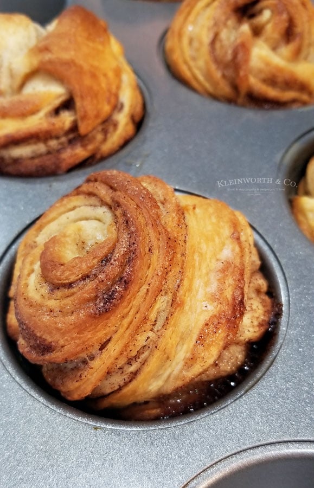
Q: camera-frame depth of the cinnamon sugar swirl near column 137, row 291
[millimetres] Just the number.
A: 184
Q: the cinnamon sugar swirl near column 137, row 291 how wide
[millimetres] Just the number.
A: 66
